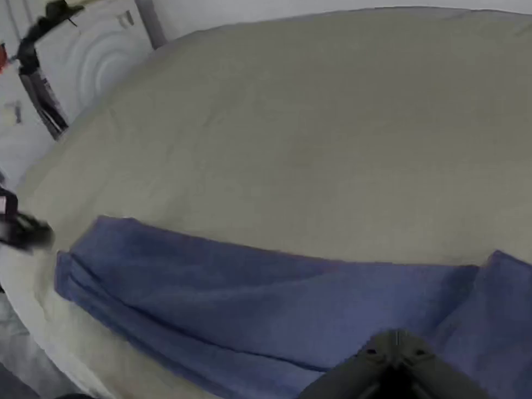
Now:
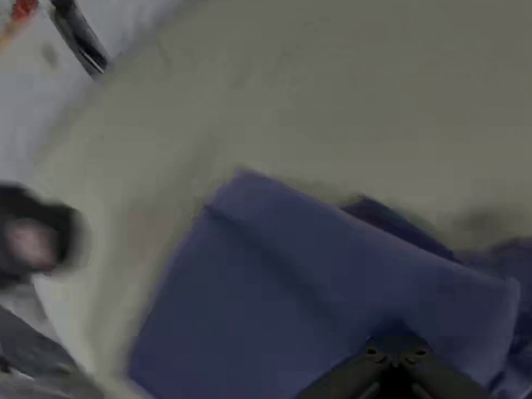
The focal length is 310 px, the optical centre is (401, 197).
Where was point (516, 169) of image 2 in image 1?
[331, 192]
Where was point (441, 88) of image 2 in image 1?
[298, 146]
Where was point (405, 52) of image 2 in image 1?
[282, 122]
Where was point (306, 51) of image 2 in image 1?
[220, 124]
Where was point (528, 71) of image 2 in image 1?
[360, 127]
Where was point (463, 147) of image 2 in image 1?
[302, 182]
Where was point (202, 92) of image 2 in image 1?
[148, 154]
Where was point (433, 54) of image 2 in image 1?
[300, 122]
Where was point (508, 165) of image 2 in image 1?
[327, 190]
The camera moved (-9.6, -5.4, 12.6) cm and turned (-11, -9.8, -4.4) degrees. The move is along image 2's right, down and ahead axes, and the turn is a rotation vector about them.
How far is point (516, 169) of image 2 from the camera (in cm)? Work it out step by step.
In image 1: (331, 192)
Lens distortion: too large to triangulate
Estimated depth: about 20.8 cm
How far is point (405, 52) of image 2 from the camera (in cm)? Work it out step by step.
In image 1: (282, 122)
Lens distortion: too large to triangulate
Estimated depth: about 30.7 cm
